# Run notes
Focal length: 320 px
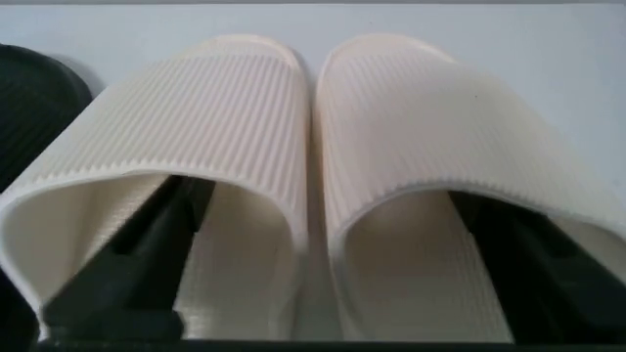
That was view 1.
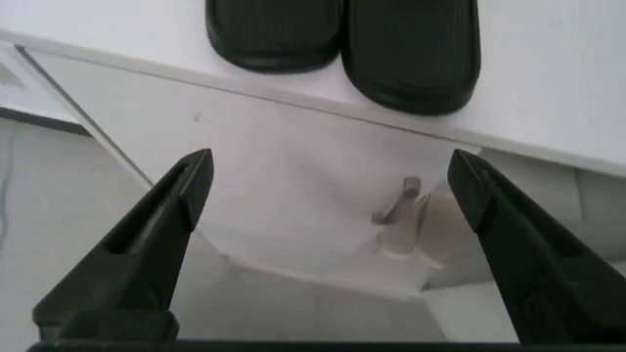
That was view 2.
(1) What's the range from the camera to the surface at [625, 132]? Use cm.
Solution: 22.4
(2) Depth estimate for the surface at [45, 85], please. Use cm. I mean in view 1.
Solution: 17.2
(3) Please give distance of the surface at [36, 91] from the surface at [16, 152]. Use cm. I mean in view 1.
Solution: 3.9
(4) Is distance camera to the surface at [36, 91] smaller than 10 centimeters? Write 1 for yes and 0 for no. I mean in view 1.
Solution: 0
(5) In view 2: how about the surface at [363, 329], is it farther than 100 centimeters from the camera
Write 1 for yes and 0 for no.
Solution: 0
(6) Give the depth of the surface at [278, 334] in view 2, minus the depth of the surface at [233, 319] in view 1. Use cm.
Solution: 60.7
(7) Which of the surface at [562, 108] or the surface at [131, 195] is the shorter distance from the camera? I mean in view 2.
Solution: surface at [562, 108]
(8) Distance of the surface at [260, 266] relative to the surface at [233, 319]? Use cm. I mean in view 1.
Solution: 2.5
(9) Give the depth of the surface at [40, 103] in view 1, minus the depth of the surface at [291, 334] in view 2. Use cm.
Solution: -58.6
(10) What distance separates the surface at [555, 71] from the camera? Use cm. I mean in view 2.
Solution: 23.7
